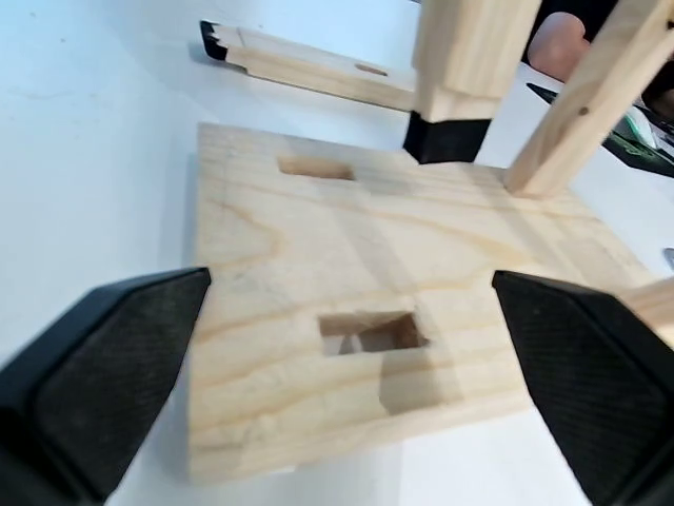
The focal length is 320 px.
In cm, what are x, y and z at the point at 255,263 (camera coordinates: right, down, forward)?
(-2.7, -0.1, 10.1)

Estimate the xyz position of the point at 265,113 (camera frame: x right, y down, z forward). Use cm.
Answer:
(-5.0, -10.1, 20.9)

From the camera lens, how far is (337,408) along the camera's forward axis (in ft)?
0.28

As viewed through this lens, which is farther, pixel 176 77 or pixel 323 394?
pixel 176 77

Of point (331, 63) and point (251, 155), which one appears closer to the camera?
point (251, 155)

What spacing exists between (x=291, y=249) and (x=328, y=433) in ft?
0.19

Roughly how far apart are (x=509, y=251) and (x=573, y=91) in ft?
0.31

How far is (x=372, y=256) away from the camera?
0.377 feet

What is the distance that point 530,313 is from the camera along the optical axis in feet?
0.27

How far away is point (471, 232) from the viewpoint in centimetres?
15.0

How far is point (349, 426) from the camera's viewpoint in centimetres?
8.5

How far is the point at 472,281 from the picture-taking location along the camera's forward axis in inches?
4.69

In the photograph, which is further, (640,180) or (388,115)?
(640,180)

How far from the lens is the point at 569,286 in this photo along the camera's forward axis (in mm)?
73

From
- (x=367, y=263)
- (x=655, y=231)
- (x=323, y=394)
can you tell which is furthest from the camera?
(x=655, y=231)

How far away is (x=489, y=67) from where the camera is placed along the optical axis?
4.54 inches

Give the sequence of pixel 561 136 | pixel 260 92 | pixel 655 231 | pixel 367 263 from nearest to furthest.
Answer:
pixel 367 263 → pixel 561 136 → pixel 260 92 → pixel 655 231

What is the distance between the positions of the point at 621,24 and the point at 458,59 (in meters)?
0.10

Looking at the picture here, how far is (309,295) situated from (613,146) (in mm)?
587

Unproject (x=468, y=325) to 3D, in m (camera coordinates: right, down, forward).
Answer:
(0.042, 0.019, 0.107)

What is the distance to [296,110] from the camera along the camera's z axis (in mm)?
226

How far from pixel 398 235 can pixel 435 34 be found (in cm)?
7.2

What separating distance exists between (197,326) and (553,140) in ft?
0.63
